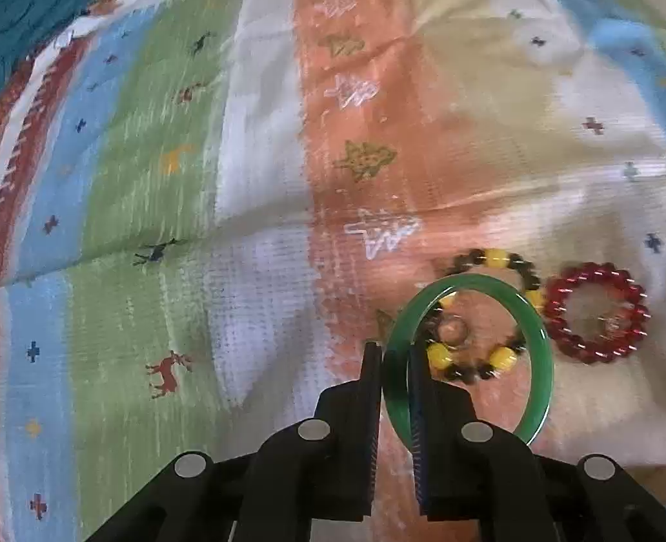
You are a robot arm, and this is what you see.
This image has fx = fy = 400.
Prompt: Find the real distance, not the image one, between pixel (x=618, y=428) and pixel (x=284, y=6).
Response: That's roughly 18.4 inches.

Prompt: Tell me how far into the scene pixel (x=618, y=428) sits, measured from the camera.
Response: Roughly 6.8 inches from the viewpoint.

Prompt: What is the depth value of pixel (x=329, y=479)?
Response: It's 2.7 inches away.

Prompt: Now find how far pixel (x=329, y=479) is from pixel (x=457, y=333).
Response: About 6.2 inches.

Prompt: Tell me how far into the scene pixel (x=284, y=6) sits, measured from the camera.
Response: Around 13.8 inches.

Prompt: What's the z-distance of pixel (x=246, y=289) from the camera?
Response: That's 8.8 inches.

